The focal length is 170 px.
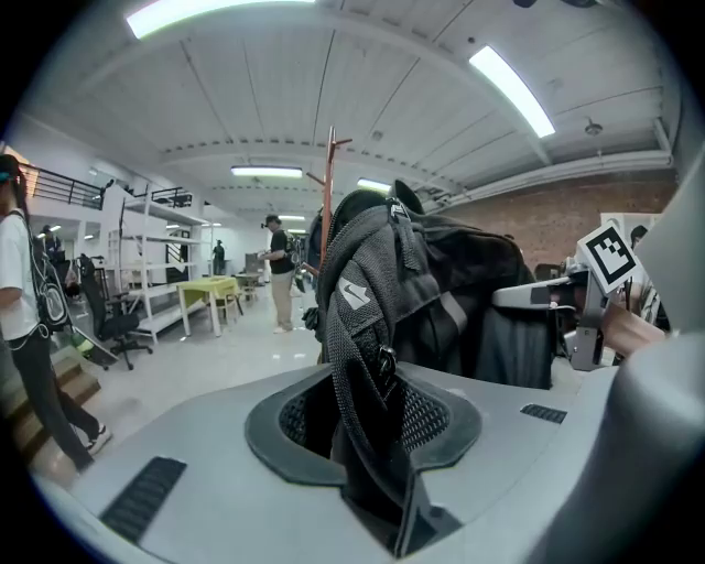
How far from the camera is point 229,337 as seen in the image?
2069mm

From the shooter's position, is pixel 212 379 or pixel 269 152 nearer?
pixel 212 379

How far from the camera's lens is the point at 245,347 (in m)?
1.896

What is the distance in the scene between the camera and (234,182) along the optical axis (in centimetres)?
314.7

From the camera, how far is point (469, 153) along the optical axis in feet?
6.452

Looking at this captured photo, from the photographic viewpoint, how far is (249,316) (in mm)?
2942

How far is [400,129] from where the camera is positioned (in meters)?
1.757

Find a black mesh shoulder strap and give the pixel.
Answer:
(359, 320)

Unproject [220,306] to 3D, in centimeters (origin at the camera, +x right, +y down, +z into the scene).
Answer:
(-207.1, 38.3, 214.8)

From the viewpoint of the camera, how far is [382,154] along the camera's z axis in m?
2.414

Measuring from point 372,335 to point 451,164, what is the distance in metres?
3.585

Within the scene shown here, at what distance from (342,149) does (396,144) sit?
875 mm

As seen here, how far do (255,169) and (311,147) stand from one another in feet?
3.248

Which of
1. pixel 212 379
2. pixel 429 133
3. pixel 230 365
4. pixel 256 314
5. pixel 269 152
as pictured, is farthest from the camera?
pixel 256 314

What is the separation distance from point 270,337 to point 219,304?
98.5 centimetres

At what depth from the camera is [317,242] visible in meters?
0.730

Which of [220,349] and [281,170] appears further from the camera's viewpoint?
[281,170]

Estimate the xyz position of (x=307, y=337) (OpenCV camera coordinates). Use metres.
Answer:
(-0.709, 0.837, 2.377)
